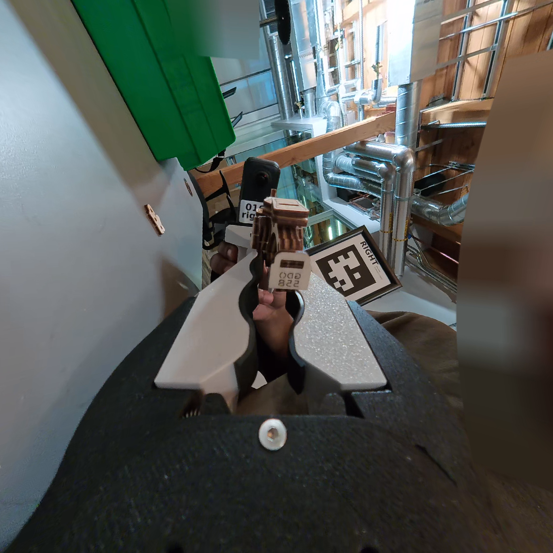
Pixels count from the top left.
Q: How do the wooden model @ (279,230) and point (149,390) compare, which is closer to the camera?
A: point (149,390)
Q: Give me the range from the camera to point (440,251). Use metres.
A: around 3.073 metres
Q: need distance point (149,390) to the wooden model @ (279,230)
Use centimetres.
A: around 7.7 centimetres
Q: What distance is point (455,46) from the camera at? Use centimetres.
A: around 235.4 centimetres
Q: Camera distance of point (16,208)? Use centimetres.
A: around 8.3 centimetres
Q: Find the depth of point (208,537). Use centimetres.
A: around 3.8 centimetres
